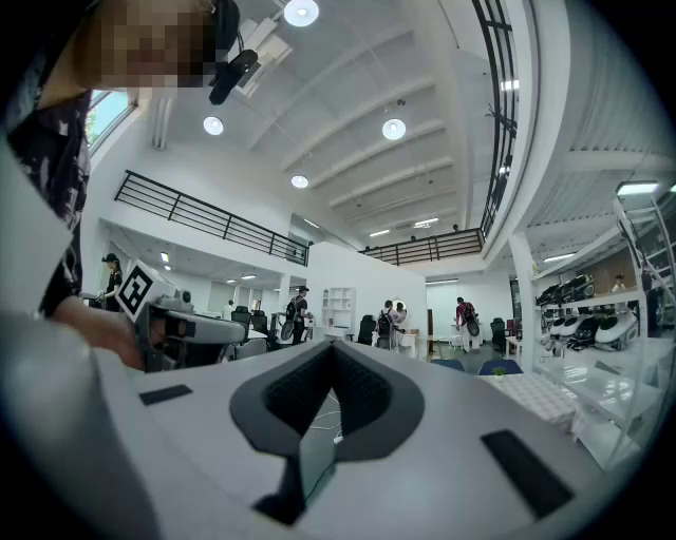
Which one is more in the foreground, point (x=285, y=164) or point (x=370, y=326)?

point (x=370, y=326)

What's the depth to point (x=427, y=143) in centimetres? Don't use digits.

three hundred ninety-four centimetres

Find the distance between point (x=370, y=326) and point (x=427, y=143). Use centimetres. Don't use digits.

five hundred ninety centimetres

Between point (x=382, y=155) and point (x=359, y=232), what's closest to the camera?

point (x=382, y=155)

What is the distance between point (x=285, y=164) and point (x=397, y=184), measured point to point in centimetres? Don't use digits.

four hundred twenty-seven centimetres

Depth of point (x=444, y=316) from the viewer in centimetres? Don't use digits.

four hundred ninety-four centimetres

